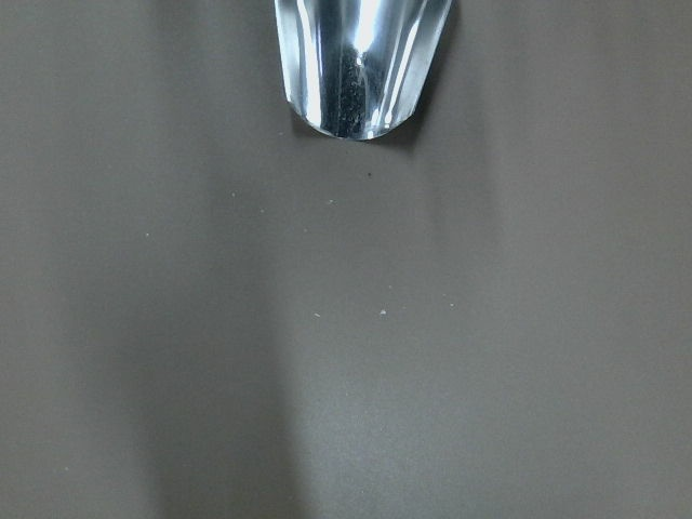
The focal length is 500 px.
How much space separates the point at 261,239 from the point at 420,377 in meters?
0.121

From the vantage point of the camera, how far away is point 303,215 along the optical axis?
0.284 metres

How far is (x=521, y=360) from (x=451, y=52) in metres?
0.179

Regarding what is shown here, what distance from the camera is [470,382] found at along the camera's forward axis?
0.289 metres

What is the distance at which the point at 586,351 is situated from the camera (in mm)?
288

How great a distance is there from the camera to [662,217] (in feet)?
0.933

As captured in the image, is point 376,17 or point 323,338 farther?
point 323,338

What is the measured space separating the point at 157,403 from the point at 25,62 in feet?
0.682

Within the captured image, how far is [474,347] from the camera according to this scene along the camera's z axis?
288 millimetres

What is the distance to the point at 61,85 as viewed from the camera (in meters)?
0.281

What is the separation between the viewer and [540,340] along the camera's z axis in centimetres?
28.8

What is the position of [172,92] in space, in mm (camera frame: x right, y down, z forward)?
(-98, -93, 281)

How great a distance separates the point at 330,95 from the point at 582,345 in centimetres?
20.0

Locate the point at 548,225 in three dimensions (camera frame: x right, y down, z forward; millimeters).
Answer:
(115, -18, 285)

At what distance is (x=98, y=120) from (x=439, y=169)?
19.4 cm

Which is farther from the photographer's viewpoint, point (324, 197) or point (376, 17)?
point (324, 197)

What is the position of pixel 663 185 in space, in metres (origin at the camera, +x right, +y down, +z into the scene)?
(0.180, -0.041, 0.283)

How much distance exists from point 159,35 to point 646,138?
28.0 cm

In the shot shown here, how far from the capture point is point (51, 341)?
0.945 ft

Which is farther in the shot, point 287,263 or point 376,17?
point 287,263

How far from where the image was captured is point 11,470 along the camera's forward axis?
29.2 centimetres
